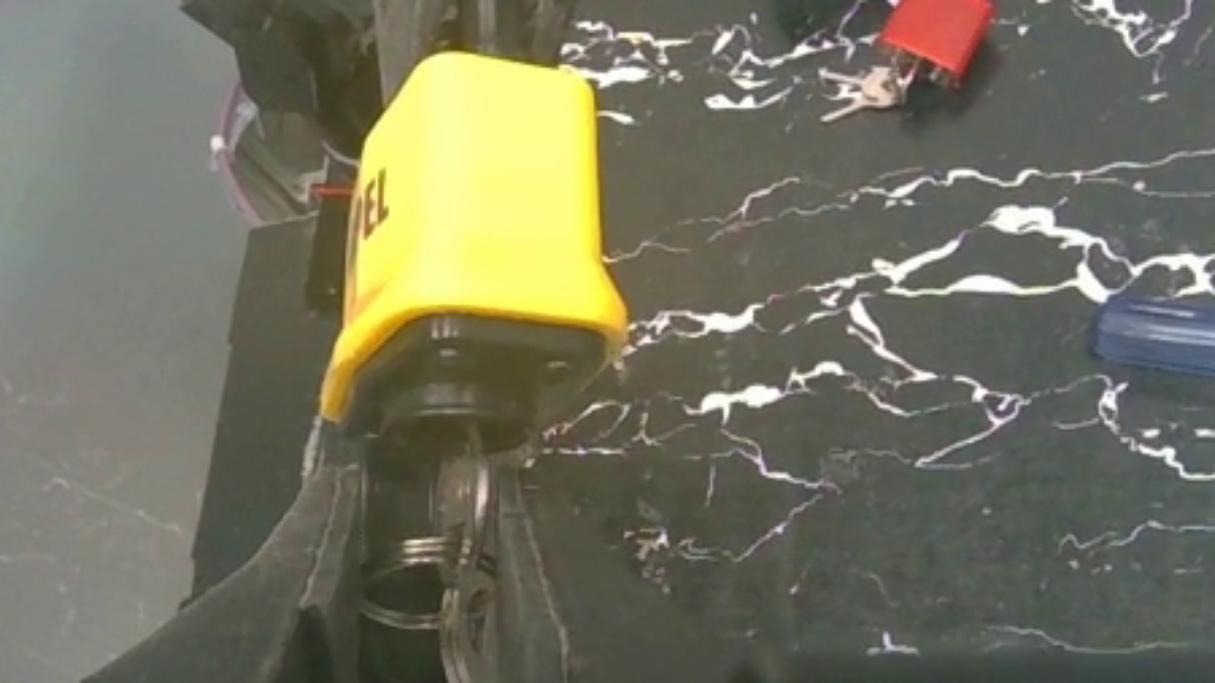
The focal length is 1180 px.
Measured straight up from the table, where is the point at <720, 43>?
0.0 centimetres
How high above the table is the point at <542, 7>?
28.9 centimetres
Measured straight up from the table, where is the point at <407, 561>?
27.5 centimetres
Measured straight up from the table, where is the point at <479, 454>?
27.7 centimetres
